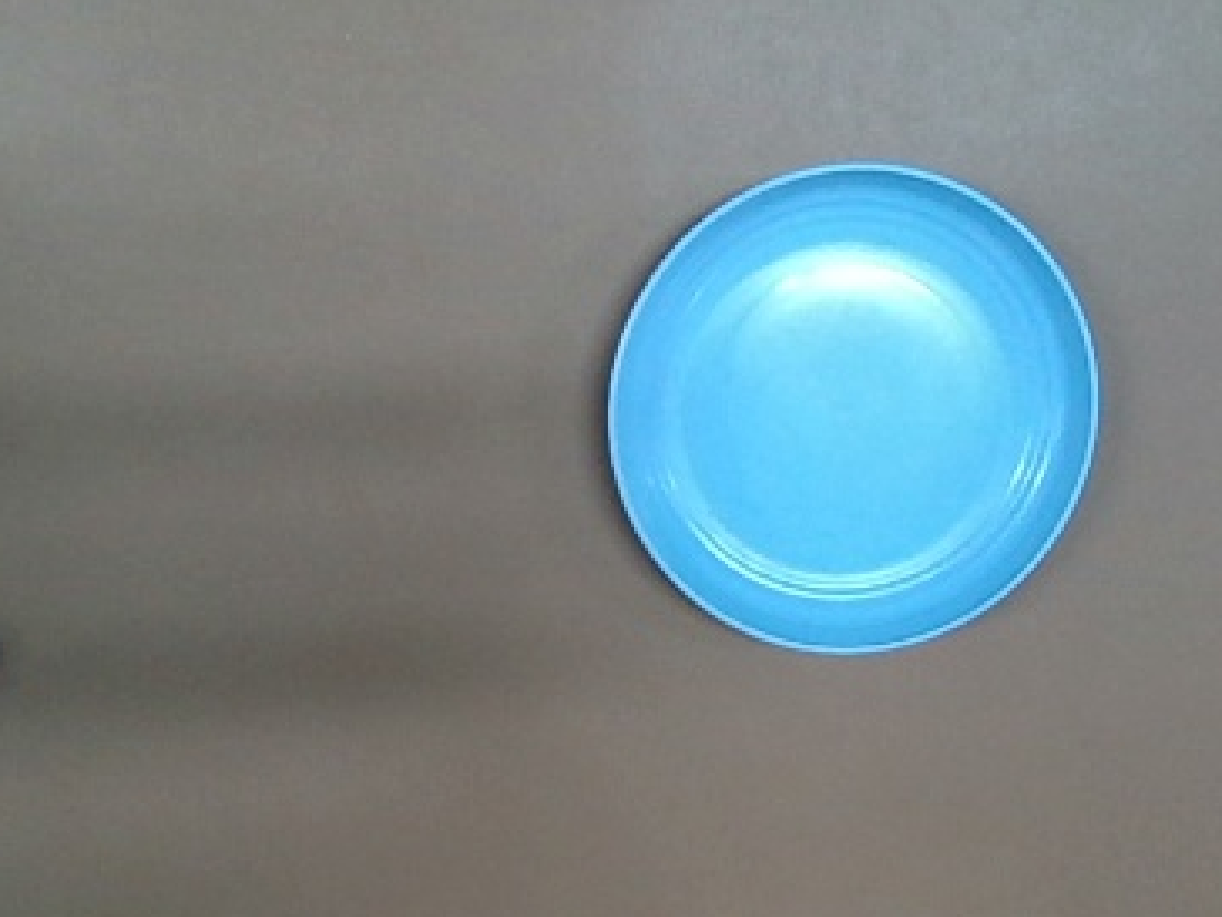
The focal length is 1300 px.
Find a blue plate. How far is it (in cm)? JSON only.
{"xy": [857, 371], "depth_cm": 53.7}
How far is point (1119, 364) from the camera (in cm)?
54.1
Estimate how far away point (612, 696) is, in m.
0.578
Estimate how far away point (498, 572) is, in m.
0.560
